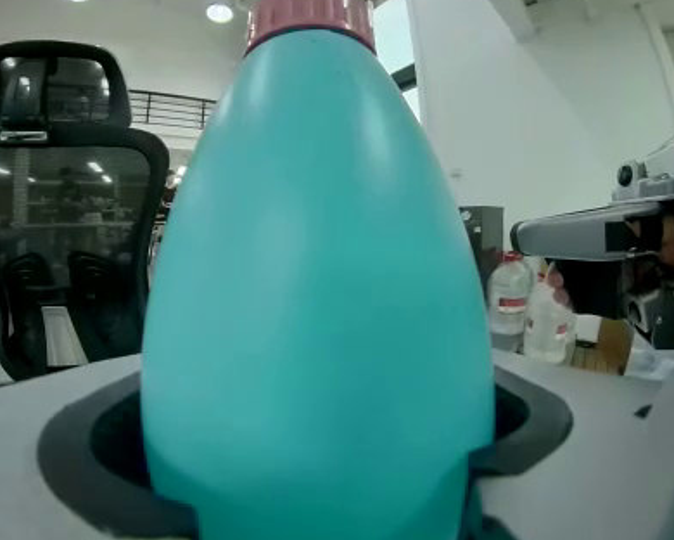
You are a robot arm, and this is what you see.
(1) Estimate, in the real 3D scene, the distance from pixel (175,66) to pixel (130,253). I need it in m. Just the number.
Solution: 5.5
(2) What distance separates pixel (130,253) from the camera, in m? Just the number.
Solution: 0.5
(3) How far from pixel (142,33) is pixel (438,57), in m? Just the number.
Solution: 5.1
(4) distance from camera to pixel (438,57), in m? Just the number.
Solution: 2.1
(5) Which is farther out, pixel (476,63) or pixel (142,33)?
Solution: pixel (142,33)
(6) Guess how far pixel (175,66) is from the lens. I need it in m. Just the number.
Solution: 3.5
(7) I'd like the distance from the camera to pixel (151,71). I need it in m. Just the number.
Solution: 3.3
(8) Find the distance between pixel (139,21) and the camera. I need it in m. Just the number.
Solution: 2.6
